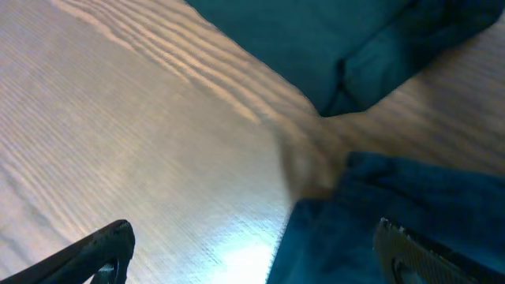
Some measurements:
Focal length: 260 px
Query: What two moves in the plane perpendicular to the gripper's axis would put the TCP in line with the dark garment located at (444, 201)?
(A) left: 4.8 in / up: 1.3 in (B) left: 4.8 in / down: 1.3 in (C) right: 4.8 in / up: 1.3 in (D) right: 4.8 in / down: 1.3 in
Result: D
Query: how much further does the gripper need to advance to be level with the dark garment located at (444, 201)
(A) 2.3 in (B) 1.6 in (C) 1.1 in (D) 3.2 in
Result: A
